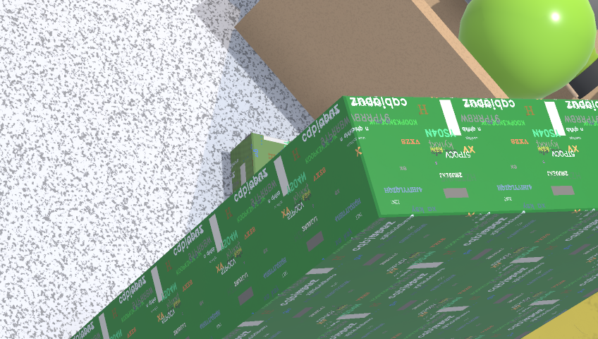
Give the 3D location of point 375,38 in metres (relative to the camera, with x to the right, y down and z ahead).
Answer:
(0.043, -0.073, 0.987)

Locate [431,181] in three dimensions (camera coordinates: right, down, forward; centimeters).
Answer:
(5.2, 0.5, 68.9)

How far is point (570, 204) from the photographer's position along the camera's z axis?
724mm

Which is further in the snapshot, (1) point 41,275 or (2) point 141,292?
(1) point 41,275

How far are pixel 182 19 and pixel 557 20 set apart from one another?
0.715 feet

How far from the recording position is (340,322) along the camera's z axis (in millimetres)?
787

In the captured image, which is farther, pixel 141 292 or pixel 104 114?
pixel 104 114

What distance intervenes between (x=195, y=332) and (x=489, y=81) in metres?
0.265

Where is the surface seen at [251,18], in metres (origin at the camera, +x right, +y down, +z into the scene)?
(-0.028, -0.089, 1.035)

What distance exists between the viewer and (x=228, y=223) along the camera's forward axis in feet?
2.480

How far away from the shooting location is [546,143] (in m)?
0.734

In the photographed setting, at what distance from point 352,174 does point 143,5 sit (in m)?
0.370

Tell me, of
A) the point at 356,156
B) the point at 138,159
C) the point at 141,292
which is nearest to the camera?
the point at 356,156

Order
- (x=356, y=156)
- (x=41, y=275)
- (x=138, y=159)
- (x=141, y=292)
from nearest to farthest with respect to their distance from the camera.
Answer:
(x=356, y=156)
(x=141, y=292)
(x=41, y=275)
(x=138, y=159)

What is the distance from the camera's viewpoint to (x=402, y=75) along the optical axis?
98.9 centimetres

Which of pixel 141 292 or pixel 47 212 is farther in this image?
pixel 47 212

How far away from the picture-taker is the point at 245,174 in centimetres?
98.2

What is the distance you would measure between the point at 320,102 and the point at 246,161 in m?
0.076

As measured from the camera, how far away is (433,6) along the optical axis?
44.92 inches

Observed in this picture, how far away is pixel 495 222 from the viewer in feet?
2.334

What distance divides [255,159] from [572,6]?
0.199m

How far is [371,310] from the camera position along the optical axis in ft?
2.565
